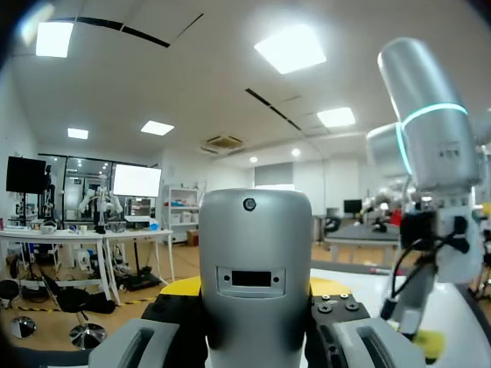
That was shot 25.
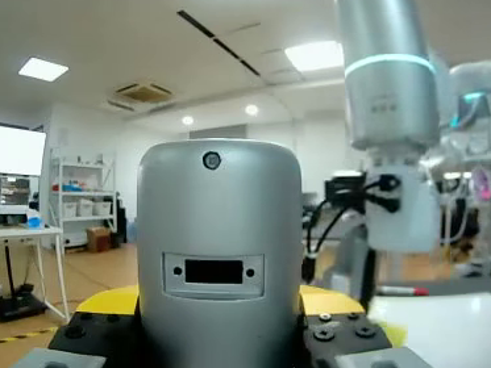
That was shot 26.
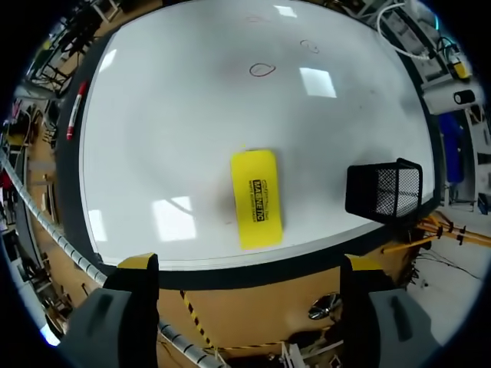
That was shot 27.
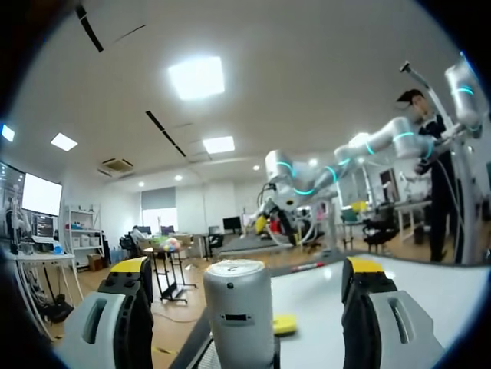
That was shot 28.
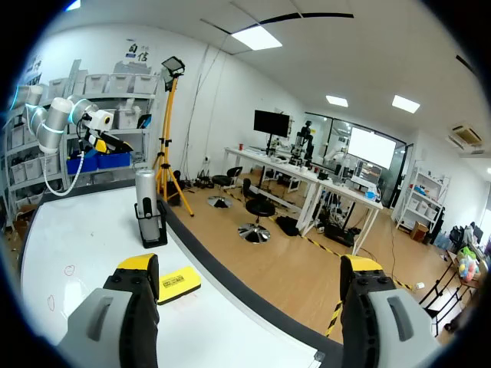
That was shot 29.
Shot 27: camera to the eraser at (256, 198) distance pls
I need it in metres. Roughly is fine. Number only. 0.2
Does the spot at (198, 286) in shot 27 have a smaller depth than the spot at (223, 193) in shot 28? Yes
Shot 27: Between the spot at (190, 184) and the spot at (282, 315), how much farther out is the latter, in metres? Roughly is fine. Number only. 0.9
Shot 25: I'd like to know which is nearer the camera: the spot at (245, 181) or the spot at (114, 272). spot at (114, 272)
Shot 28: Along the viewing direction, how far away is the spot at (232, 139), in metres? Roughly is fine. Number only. 3.2
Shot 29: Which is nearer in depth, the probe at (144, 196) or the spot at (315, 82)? probe at (144, 196)
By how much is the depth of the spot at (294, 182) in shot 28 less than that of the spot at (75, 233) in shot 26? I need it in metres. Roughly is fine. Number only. 3.5
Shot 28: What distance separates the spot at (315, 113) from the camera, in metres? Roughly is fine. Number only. 2.5
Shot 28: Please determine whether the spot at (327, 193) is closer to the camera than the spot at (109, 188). Yes
